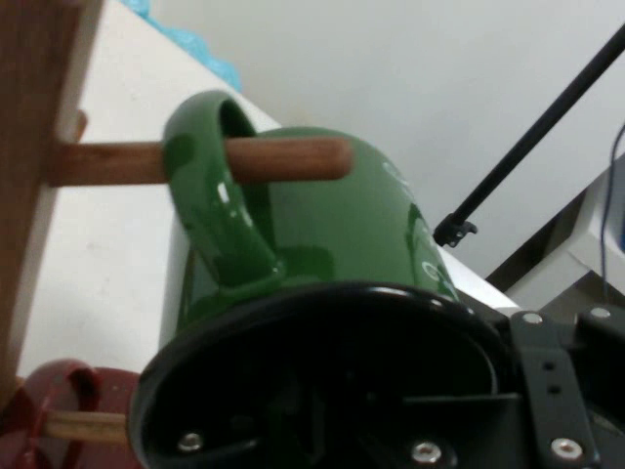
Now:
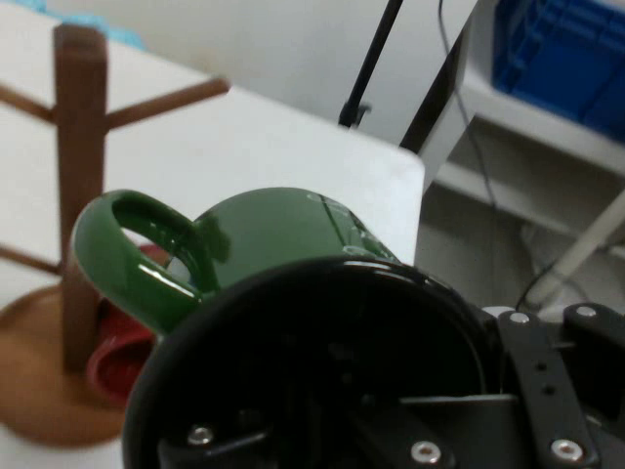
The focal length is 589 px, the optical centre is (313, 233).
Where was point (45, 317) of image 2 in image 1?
out of view
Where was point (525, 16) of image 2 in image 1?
out of view
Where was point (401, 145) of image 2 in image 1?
[488, 279]
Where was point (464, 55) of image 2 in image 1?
[590, 204]
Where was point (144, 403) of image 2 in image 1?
on the gripper
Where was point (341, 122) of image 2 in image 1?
[435, 237]
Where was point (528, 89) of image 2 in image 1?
out of view
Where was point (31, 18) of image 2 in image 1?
[121, 15]
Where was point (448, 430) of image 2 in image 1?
on the gripper
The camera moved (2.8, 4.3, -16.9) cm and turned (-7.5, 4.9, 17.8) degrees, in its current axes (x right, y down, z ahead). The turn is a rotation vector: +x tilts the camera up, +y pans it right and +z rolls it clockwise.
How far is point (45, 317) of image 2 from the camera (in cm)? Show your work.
Match in image 1: out of view, so can't triangulate
Depth by eye ~ 47.9 cm
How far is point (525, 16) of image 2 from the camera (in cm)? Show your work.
Match in image 1: out of view, so can't triangulate
Depth by eye ~ 108.8 cm
